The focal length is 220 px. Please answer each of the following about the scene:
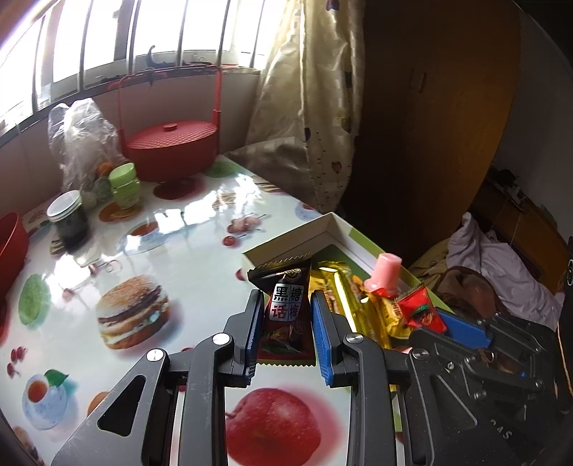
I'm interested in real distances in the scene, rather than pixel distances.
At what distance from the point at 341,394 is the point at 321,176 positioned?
0.599m

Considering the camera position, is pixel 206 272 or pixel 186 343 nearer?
pixel 186 343

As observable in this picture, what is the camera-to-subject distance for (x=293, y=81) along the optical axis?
1.915 ft

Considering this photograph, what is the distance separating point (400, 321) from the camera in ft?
0.653

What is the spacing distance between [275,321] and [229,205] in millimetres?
262

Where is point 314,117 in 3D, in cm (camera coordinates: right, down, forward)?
(8.9, -36.7, 58.0)

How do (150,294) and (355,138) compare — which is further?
(355,138)

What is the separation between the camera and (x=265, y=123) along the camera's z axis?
0.665 m

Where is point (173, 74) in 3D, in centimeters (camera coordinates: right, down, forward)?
(-29.7, -44.6, 40.5)

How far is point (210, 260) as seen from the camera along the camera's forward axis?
0.253 m

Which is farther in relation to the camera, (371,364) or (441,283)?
(441,283)

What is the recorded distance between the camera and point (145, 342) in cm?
16.5

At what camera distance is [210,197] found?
0.346m

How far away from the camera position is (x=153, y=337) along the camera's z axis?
0.562 feet

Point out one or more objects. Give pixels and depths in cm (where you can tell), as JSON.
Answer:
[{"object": "red lidded basket", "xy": [172, 143], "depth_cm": 33.9}, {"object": "dark brown snack packet", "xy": [287, 308], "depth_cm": 10.8}, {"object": "glass jar", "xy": [68, 219]}, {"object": "open white box", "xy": [333, 222], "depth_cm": 30.1}, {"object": "plastic bag", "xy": [79, 133]}, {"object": "red packet", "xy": [423, 312], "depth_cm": 12.7}]

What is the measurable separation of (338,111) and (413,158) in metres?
0.381

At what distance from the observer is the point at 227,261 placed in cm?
25.6

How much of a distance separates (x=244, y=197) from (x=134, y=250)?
19.5 centimetres
